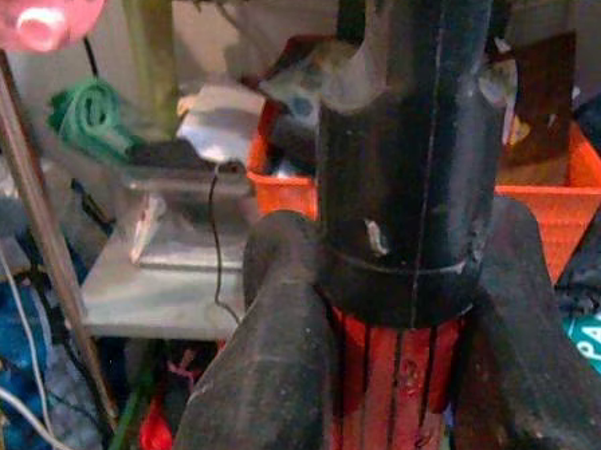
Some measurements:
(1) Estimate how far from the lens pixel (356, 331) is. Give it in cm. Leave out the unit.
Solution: 7
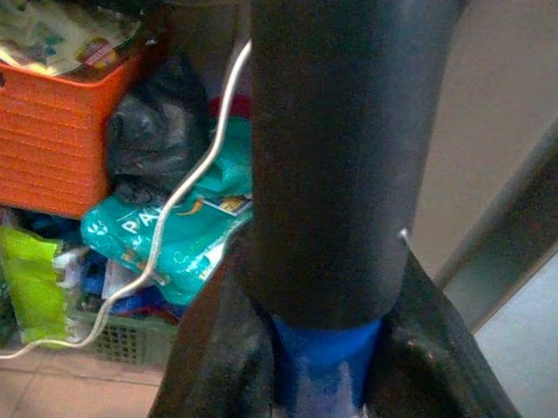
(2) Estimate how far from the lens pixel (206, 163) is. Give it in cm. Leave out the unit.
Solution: 38
